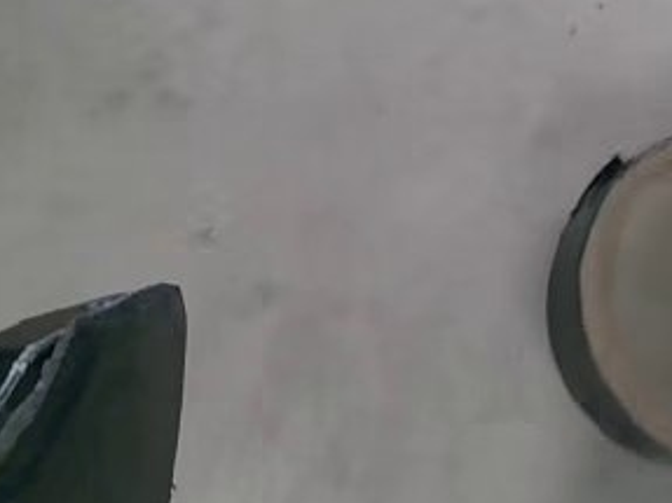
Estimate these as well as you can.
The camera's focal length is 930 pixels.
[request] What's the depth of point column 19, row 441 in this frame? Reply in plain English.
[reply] Depth: 0.067 metres.
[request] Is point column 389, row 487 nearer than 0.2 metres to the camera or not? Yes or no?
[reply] yes
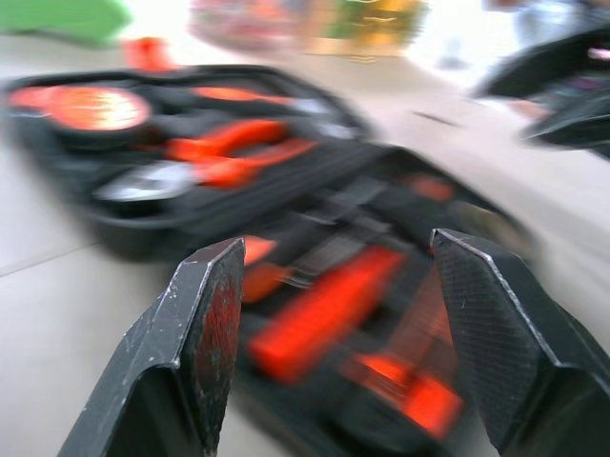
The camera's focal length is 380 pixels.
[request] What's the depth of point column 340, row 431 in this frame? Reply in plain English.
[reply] Depth: 0.138 metres.
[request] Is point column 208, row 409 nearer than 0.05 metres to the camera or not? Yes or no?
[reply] no
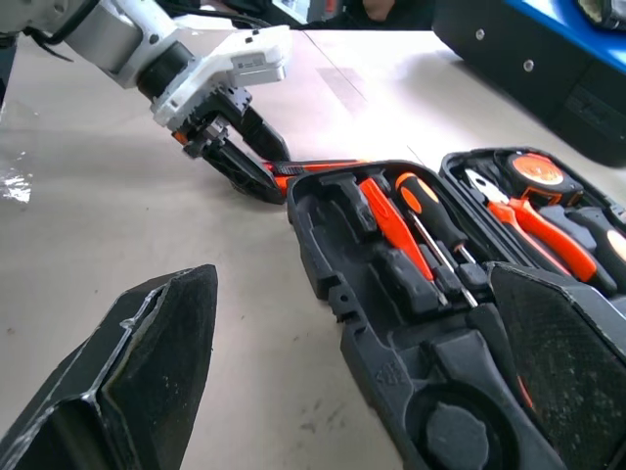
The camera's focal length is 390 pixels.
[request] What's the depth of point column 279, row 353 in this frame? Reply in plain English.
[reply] Depth: 0.238 metres.
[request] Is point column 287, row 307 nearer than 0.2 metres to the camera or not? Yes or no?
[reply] no
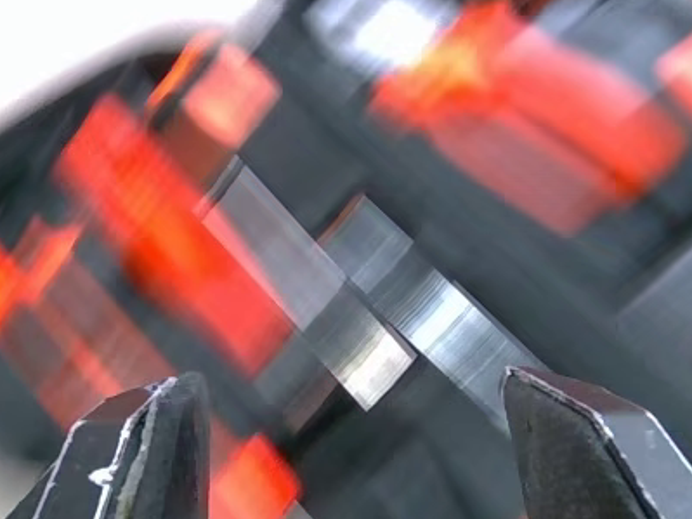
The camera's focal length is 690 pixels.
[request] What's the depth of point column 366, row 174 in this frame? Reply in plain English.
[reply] Depth: 0.239 metres.
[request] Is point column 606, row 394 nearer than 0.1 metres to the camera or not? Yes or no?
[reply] yes
